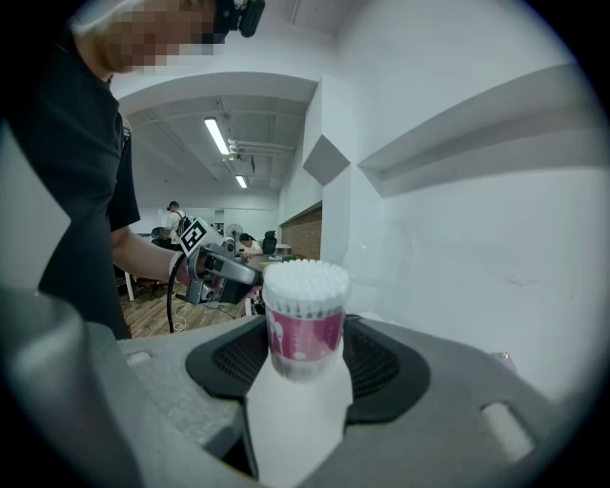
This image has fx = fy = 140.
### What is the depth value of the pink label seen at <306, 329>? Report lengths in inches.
Somewhere near 3.1 inches.

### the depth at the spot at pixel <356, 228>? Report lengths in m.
It's roughly 0.672 metres from the lens.

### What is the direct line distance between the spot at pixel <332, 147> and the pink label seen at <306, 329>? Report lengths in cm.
Straight line: 78.6 centimetres.

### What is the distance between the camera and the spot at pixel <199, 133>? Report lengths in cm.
Around 226.2 centimetres.

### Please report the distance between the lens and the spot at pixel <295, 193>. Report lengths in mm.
Looks like 2427 millimetres.

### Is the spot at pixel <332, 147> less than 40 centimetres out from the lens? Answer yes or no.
no

